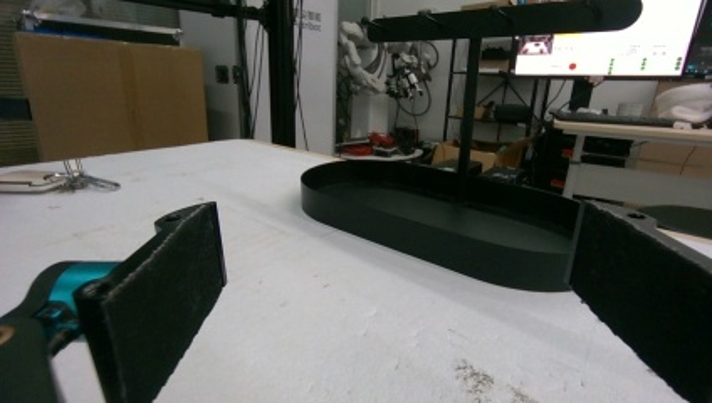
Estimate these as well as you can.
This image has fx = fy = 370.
Seen from the camera, the surface at (178, 195) lies at a depth of 411 mm.
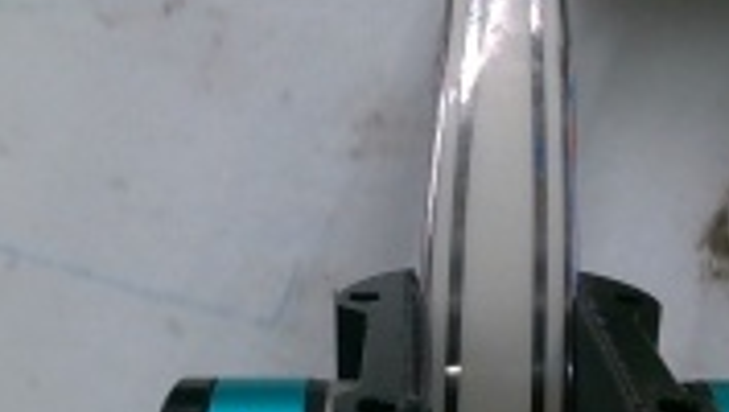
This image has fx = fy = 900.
Seen from the camera, the surface at (191, 63) lies at a depth of 193 mm.
